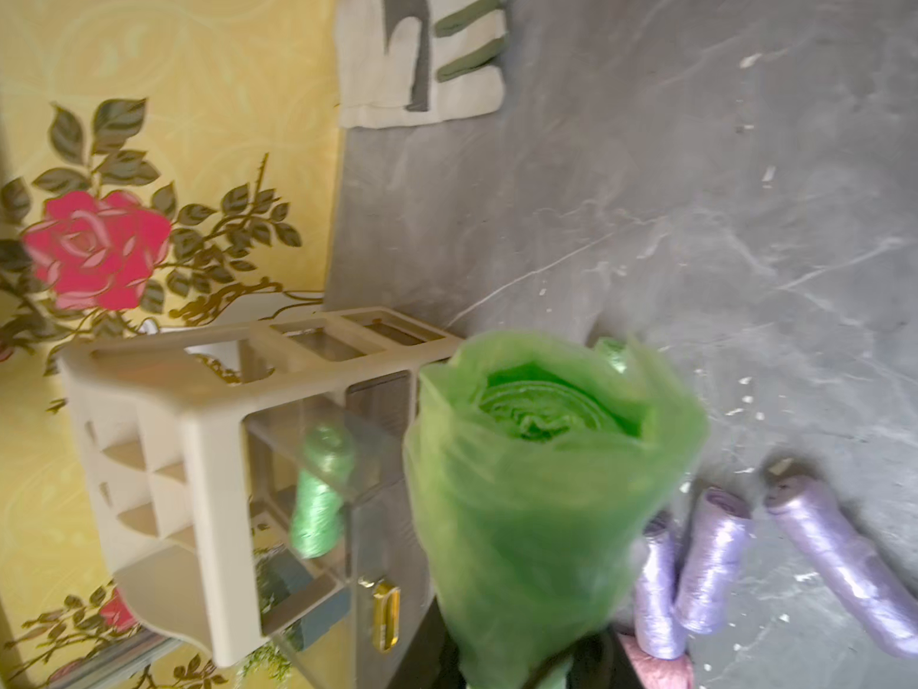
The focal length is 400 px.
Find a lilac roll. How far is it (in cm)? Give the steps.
Location: (866, 586)
Edges: (831, 589), (875, 551)
Size in the image = √((875 − 831)² + (589 − 551)²) = 58 px
Physical size ≈ 3.4 cm
Distance from the camera = focal length × physical size ÷ size in the image = 400 × 3.4 ÷ 58 = 23.4 cm
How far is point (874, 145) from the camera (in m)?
0.226
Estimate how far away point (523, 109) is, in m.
0.349
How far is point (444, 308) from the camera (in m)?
0.450
